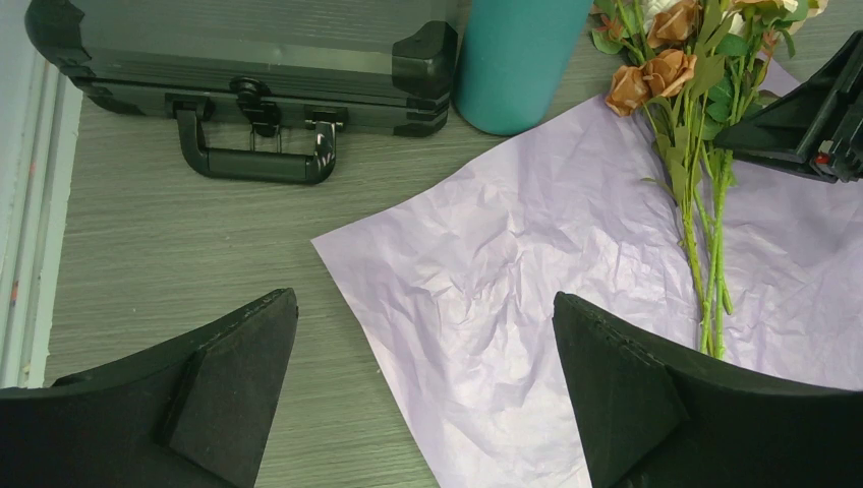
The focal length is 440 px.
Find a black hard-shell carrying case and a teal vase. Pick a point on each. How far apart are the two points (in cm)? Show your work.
Black hard-shell carrying case: at (328, 66), depth ~ 33.8 cm
Teal vase: at (522, 33), depth ~ 32.1 cm
Difference in the image plane ~ 14.8 cm
Depth difference = 33.8 - 32.1 = 1.7 cm
Total distance = sqrt(difference in the image plane**2 + depth difference**2) = sqrt(14.8**2 + 1.7**2) = 14.9 cm
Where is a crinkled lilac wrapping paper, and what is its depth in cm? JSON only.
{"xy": [543, 223], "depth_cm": 40.0}
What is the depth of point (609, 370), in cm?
10.4
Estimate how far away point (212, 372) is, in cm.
9.2
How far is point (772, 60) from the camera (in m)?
0.486
